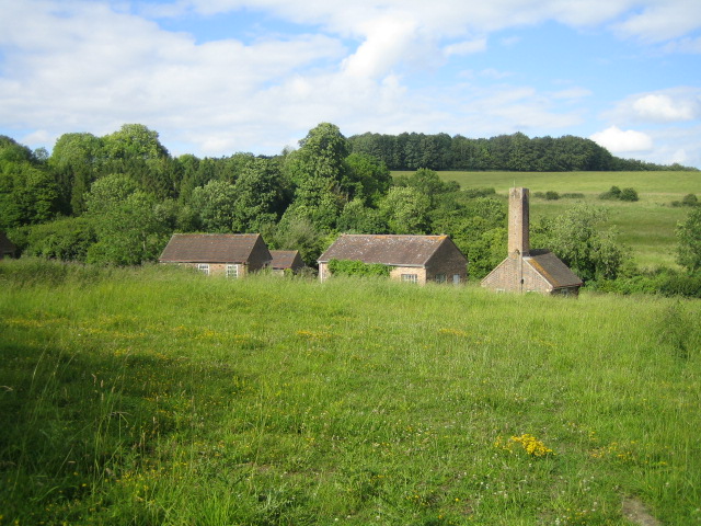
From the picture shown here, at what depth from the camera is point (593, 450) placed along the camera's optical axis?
237 inches

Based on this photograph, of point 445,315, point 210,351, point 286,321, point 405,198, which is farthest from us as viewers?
point 405,198

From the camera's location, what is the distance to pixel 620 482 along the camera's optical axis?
5.26 metres

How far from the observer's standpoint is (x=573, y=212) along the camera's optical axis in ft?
160

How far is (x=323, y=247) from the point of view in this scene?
182ft

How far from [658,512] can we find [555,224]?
48.7 m

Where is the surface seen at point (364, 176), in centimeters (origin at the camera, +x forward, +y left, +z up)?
(7881, -196, 1229)

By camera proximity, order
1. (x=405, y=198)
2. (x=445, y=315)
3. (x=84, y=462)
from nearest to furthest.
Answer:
(x=84, y=462)
(x=445, y=315)
(x=405, y=198)

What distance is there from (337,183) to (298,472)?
213 feet

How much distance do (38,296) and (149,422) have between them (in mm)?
7705

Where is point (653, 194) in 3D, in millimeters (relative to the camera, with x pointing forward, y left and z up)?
(78625, -43196, 9764)

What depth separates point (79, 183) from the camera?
2756 inches

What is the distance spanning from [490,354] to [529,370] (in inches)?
40.9

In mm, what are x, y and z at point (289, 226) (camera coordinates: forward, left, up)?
(56344, 6213, 3750)

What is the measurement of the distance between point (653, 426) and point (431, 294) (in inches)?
437

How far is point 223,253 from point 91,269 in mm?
30256

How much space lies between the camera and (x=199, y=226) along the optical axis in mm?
65875

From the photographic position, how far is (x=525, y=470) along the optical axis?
5.42 m

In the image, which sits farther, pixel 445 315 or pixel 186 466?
pixel 445 315

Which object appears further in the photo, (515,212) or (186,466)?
(515,212)

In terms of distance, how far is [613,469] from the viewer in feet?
18.3

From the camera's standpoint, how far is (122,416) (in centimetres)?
533
